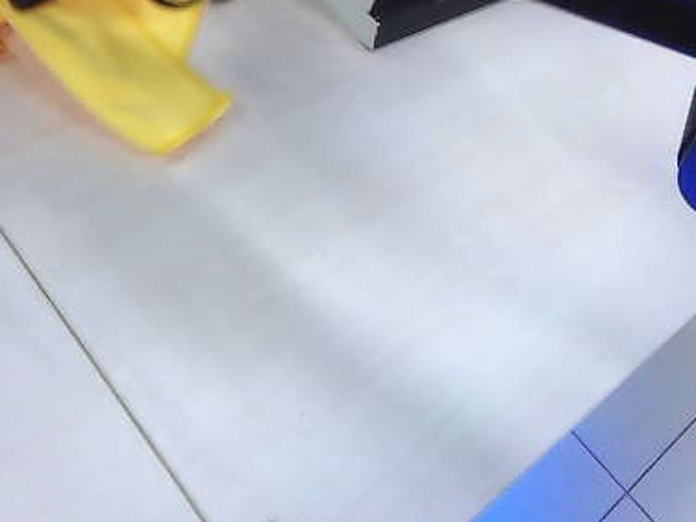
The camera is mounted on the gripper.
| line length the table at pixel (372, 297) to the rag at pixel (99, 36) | 254 millimeters |
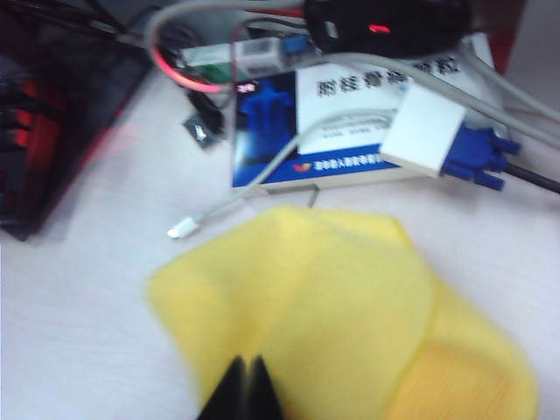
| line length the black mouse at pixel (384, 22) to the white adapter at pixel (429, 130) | 80 millimeters |
